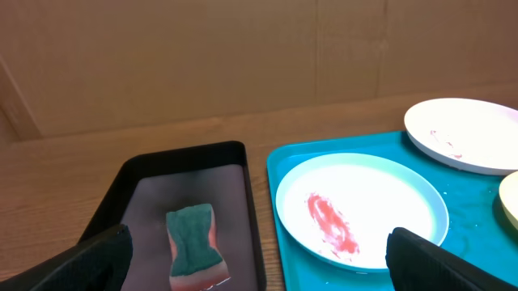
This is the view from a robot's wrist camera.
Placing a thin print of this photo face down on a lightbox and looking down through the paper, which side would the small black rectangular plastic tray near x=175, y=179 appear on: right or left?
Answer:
right
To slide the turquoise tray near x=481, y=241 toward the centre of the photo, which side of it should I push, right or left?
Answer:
right
